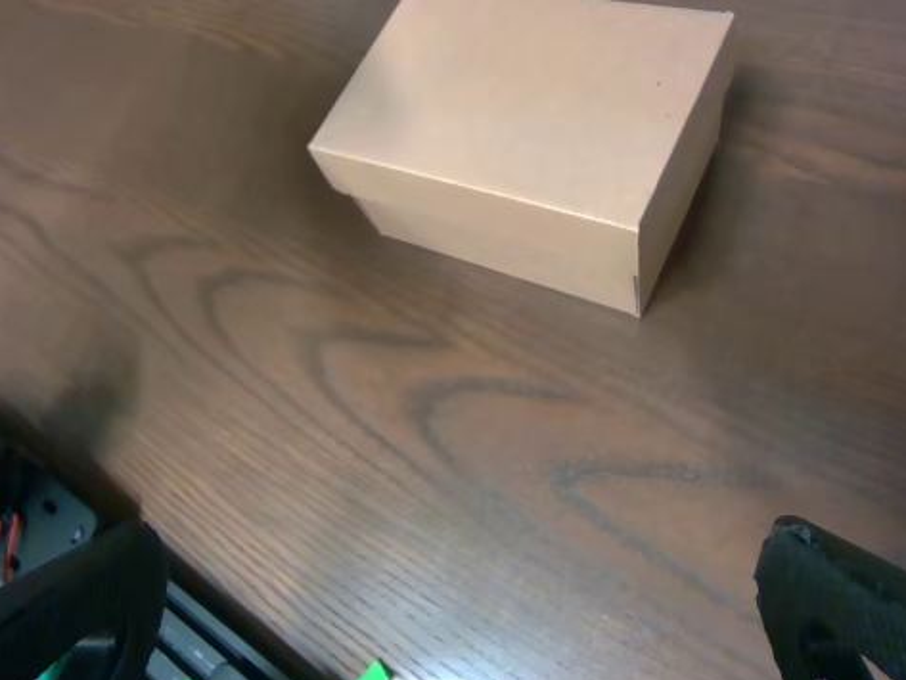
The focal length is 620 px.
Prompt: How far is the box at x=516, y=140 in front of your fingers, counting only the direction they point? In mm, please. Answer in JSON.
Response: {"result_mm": 252}

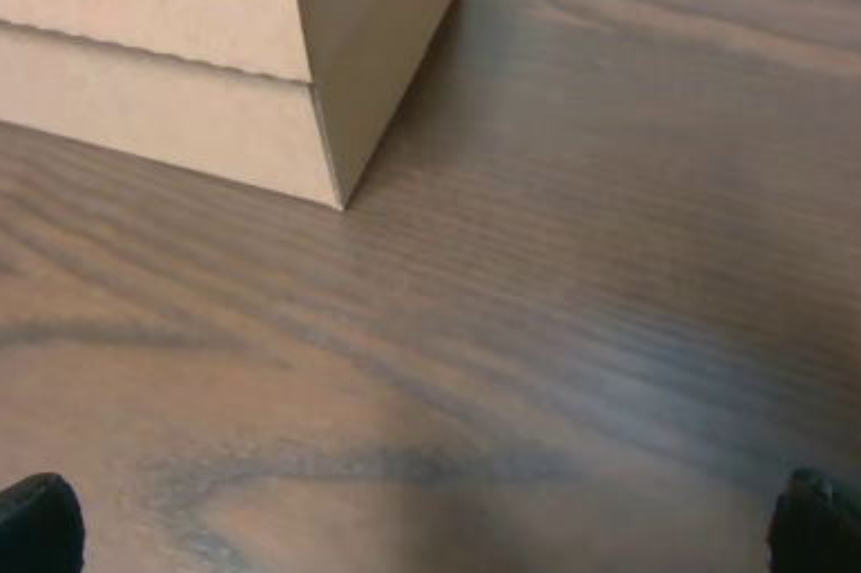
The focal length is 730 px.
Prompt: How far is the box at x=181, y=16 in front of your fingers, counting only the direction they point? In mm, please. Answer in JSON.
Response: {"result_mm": 128}

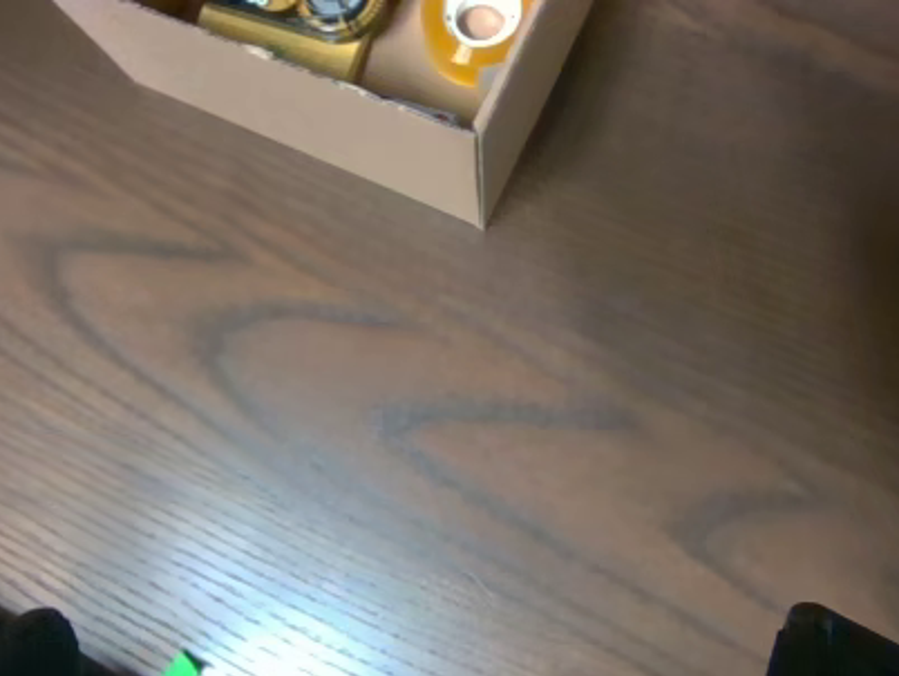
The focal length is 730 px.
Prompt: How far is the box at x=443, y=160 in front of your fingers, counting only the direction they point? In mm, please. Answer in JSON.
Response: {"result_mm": 210}

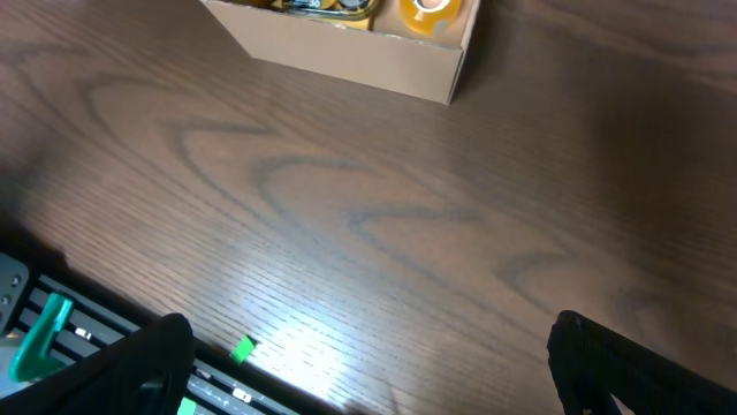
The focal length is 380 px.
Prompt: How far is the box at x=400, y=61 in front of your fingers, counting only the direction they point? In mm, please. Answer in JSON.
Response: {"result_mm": 220}

